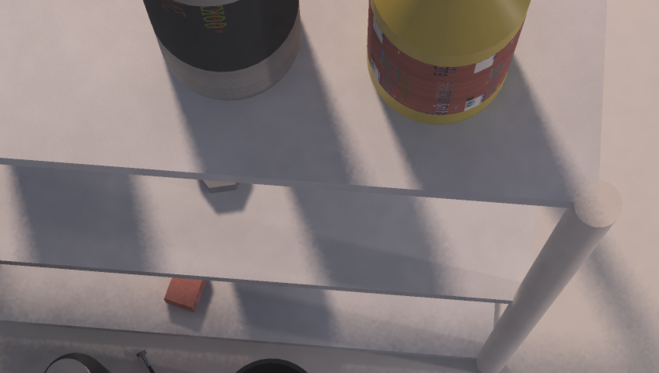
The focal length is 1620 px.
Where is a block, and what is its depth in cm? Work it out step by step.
Pixel: (184, 293)
Edges: (169, 286), (200, 296)
Span in pixels = √((200 − 169)² + (296 − 286)²) = 33 px
Physical span ≈ 2.3 cm
Distance = focal length × physical span ÷ span in pixels = 1620 × 2.3 ÷ 33 = 112.9 cm
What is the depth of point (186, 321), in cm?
115.0
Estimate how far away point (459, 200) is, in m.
0.92
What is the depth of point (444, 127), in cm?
67.1
